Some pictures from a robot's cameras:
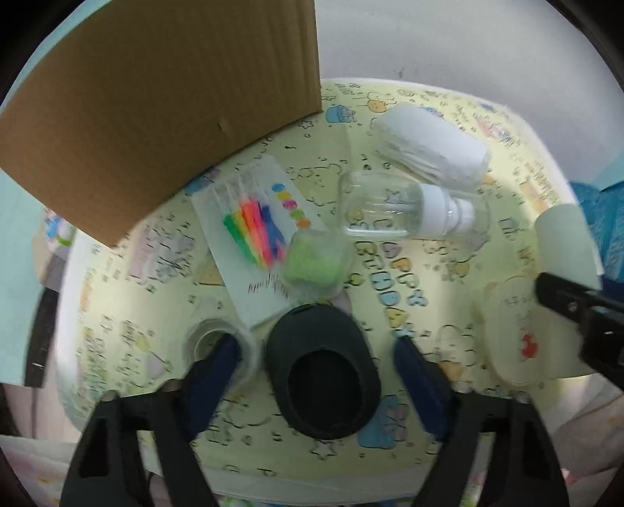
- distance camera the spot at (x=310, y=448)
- About 0.097m
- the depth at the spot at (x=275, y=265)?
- About 0.140m
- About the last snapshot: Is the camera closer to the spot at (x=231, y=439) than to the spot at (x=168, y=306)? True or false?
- True
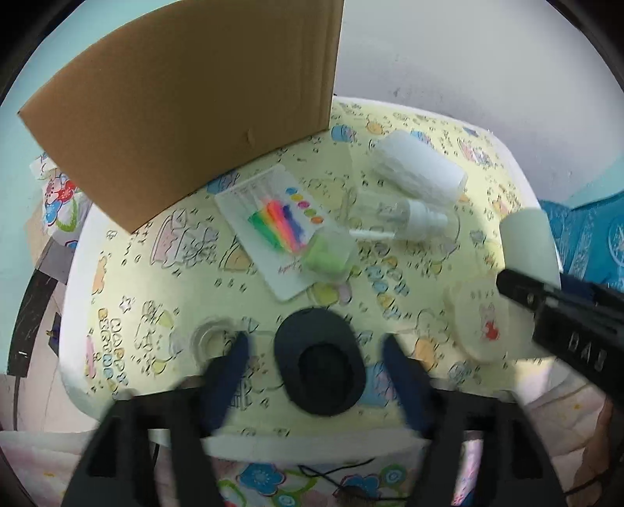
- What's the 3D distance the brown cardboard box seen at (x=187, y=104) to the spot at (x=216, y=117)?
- About 0.027m
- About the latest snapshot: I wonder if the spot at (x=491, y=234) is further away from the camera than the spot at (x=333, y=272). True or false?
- True
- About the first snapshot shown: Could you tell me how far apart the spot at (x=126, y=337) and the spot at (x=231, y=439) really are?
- About 0.107m
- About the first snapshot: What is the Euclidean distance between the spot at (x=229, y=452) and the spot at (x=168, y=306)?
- About 0.101m
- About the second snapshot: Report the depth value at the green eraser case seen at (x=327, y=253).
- About 0.159m
